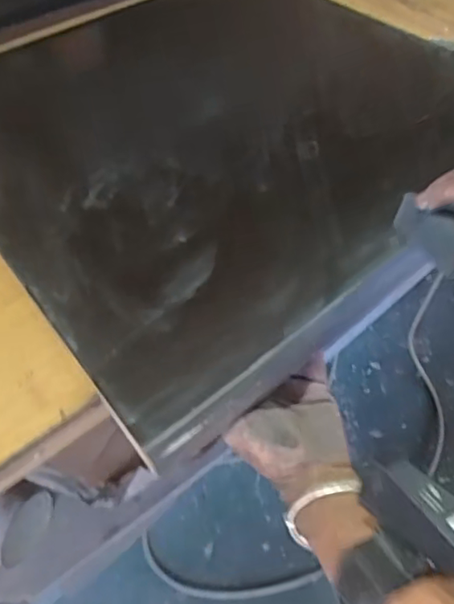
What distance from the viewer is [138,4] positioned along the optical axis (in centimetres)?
80.0

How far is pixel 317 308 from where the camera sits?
440mm

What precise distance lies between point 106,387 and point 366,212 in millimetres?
270

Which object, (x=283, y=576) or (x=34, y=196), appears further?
(x=283, y=576)

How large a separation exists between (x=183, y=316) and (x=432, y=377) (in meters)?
0.957

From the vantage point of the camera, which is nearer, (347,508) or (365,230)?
(347,508)

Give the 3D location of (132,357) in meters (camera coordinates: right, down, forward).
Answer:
(-0.068, 0.038, 0.426)

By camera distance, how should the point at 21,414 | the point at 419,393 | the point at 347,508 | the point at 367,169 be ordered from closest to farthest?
the point at 347,508
the point at 21,414
the point at 367,169
the point at 419,393

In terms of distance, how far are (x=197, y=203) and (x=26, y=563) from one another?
0.604 m

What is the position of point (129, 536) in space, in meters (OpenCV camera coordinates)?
(-0.141, 0.339, 0.901)

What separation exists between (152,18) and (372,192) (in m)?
0.473

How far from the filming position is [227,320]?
43.5 centimetres

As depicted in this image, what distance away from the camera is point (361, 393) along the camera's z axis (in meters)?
1.240

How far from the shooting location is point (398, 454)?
1162 millimetres

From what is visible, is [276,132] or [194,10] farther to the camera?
[194,10]

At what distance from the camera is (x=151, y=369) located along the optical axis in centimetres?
41.7

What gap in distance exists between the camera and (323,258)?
472 millimetres

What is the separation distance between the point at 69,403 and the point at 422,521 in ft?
0.810

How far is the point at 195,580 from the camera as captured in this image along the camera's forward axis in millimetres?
1064

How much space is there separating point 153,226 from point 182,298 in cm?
9.3

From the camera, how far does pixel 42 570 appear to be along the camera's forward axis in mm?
853

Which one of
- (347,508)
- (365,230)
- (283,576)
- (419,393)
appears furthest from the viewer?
(419,393)

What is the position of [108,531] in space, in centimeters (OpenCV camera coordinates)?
(-16.9, 32.2, 88.0)
